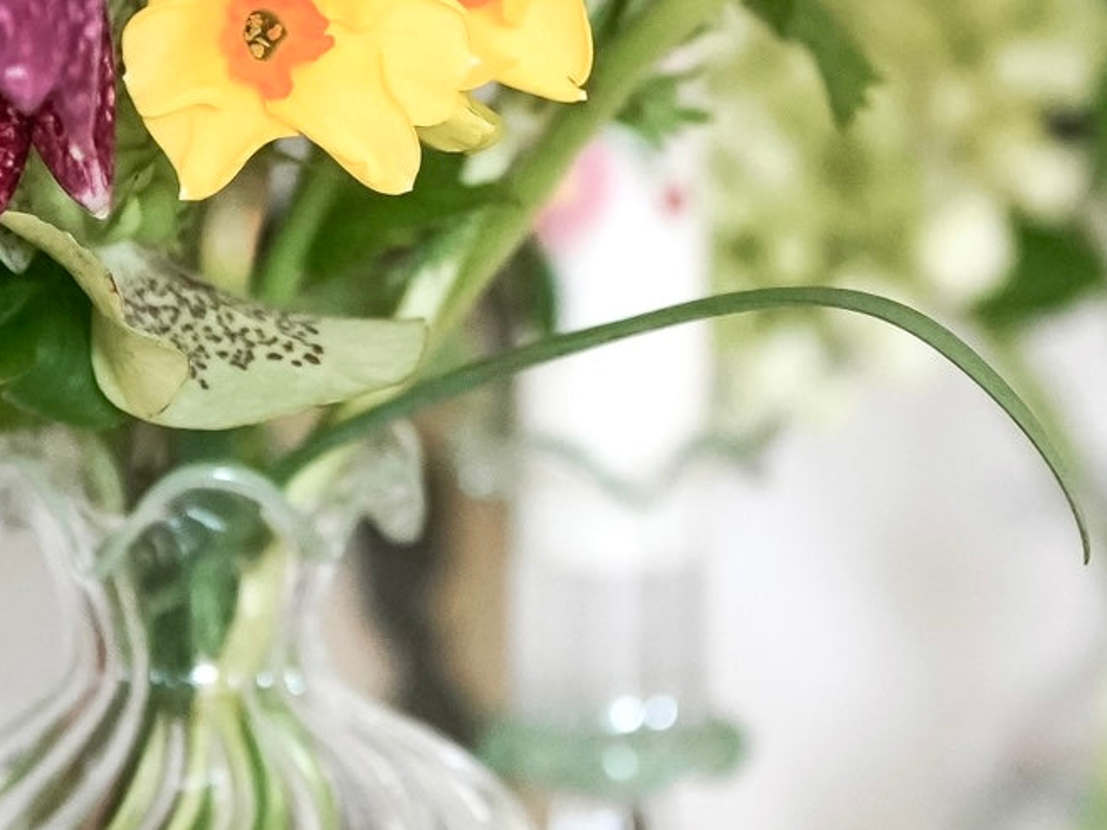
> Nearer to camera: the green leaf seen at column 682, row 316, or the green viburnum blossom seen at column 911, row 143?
The green leaf.
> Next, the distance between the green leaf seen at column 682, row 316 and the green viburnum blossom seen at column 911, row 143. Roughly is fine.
About 20 cm.
